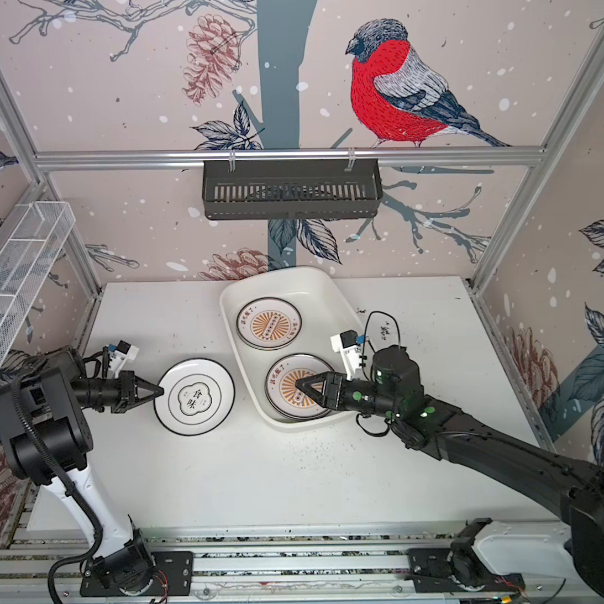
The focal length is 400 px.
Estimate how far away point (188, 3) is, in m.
0.758
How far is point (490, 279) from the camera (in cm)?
121.3
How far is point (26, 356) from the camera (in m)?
0.952
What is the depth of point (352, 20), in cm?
77.7
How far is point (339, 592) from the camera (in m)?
0.735
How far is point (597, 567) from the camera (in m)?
0.430
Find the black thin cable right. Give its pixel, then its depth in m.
(550, 600), 0.713 m
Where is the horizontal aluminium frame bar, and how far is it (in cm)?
(500, 157), 94.1 cm
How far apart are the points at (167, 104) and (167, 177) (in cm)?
17.7
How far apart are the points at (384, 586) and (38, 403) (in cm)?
67.7
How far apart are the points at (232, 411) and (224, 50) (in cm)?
74.1
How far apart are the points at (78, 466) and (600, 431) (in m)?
0.966
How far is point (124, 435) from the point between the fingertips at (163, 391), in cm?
12.4
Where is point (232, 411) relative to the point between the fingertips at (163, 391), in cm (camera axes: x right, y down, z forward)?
15.7, 3.6, -4.0
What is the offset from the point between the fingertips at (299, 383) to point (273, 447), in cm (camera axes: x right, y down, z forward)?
-4.8, 16.4, 12.4
